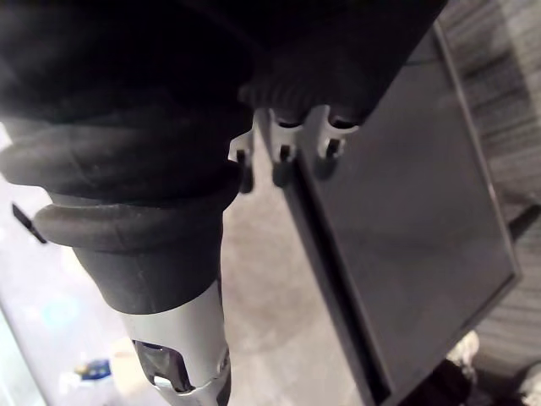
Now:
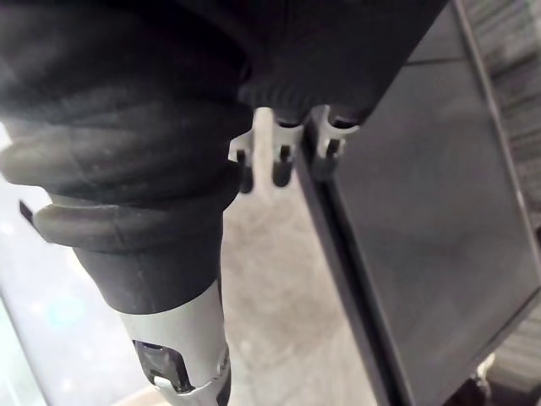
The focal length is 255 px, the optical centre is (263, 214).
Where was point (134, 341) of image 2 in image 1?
on the gripper
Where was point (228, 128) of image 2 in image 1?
on the gripper
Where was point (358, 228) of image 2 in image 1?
[338, 226]
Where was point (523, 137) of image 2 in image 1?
[498, 133]
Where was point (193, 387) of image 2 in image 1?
on the gripper
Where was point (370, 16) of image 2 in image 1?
on the gripper
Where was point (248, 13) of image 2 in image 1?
on the gripper
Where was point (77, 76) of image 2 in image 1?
on the gripper
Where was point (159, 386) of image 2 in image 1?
on the gripper
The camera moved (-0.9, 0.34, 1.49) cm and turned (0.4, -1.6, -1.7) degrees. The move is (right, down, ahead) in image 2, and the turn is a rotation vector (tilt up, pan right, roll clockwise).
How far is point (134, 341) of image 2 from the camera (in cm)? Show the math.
In image 1: it moves with the camera, so can't triangulate
Depth ≈ 6.4 cm
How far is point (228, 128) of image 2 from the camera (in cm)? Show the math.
In image 1: it moves with the camera, so can't triangulate
Depth ≈ 5.2 cm
